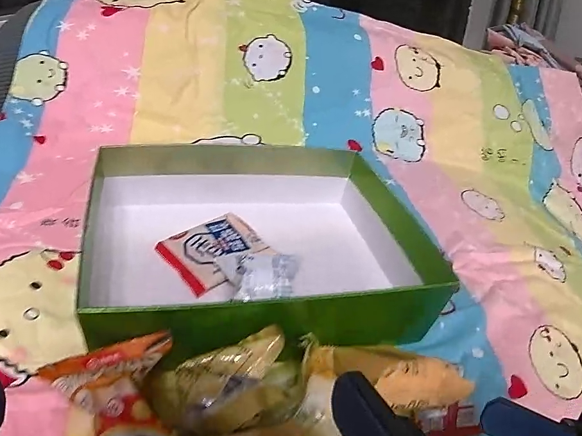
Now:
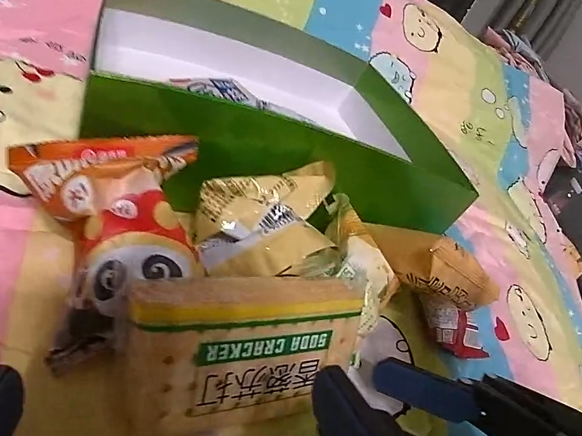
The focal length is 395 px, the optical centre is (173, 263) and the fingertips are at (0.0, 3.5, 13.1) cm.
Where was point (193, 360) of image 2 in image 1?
out of view
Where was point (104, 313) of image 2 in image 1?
out of view
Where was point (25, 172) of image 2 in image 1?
[52, 383]
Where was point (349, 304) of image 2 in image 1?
out of view
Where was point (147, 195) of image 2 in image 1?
[127, 397]
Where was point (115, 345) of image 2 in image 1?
out of view
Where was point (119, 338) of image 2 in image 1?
out of view
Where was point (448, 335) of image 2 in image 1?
[437, 423]
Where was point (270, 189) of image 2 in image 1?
[231, 359]
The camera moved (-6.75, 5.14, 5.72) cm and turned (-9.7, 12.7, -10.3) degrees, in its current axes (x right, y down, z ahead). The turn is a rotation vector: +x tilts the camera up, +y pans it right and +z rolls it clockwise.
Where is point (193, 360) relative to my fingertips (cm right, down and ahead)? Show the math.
In image 1: out of view, so can't triangulate
Depth by eye ≈ 12.8 cm
Right of the camera = (x - centre x) × depth / focal length = (193 - 173) × 12.8 / 395 = 0.6 cm
Down from the camera = (y - centre y) × depth / focal length = (360 - 263) × 12.8 / 395 = 3.1 cm
Offset = (right, down, depth) - fingertips = (0.6, 3.1, 12.8) - (0.0, 3.5, 13.1) = (0.6, -0.4, -0.3) cm
Between the fingers? yes
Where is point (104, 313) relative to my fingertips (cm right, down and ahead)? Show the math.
In image 1: out of view, so can't triangulate
Depth by eye ≈ 13.3 cm
Right of the camera = (x - centre x) × depth / focal length = (104 - 173) × 13.3 / 395 = -2.3 cm
Down from the camera = (y - centre y) × depth / focal length = (313 - 263) × 13.3 / 395 = 1.7 cm
Offset = (right, down, depth) - fingertips = (-2.3, 1.7, 13.3) - (0.0, 3.5, 13.1) = (-2.3, -1.8, 0.2) cm
Between the fingers? maybe
